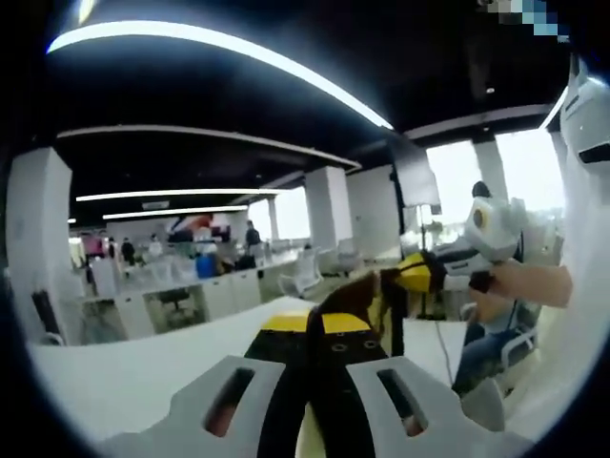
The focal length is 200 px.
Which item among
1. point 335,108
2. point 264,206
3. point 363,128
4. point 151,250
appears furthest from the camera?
point 264,206

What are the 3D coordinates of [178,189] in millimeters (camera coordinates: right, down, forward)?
(-3484, -895, 4355)

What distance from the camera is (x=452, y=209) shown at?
367.5cm

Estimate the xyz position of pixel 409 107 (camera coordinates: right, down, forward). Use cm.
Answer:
(161.1, -195.3, 270.7)

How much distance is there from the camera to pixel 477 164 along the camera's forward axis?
3.194 meters

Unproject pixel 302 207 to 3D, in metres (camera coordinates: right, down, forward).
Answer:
(-0.312, -0.485, 5.943)

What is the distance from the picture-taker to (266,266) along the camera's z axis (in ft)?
9.242

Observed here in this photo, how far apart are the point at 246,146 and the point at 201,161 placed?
1020 mm

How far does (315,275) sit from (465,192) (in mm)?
3629

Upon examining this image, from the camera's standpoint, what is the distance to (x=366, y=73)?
1954 millimetres

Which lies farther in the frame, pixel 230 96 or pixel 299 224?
pixel 299 224

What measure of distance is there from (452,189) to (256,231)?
188.20 inches

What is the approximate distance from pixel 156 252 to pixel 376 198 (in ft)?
20.647

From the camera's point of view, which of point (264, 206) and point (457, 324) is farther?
point (264, 206)

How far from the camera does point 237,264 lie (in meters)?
2.650

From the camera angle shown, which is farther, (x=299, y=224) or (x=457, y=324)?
(x=299, y=224)

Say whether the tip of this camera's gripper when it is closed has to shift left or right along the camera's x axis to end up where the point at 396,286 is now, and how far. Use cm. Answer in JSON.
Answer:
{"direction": "right", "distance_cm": 10.1}

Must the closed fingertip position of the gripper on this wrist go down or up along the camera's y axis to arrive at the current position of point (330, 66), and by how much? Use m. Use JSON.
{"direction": "up", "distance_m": 1.853}

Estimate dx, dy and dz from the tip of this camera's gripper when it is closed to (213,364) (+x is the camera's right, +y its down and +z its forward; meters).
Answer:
(-0.392, 0.505, 0.465)

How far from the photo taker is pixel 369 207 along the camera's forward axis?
5.272 m

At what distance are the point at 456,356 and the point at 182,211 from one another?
7377 millimetres

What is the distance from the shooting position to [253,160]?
4012mm

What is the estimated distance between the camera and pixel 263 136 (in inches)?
123.13

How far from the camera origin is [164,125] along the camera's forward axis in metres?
1.842

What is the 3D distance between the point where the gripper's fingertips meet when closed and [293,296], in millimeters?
2512

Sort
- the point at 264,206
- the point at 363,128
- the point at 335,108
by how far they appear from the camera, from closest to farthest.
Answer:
the point at 335,108
the point at 363,128
the point at 264,206

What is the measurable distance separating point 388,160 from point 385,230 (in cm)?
182.0
